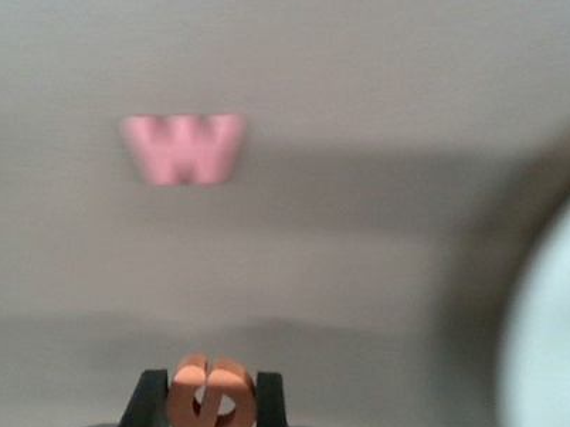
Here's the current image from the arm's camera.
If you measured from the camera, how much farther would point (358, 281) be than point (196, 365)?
6.1 centimetres
